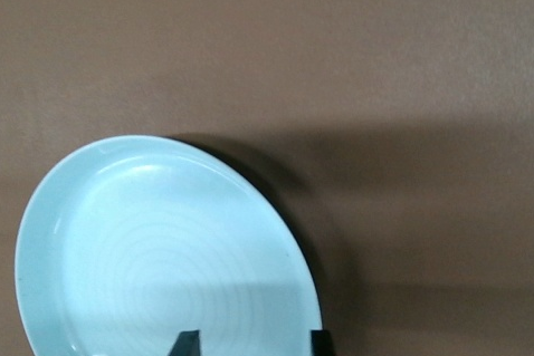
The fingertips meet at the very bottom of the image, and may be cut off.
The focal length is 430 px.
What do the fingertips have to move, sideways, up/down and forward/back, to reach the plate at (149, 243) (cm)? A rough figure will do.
6 centimetres left; 2 centimetres up; 8 centimetres forward
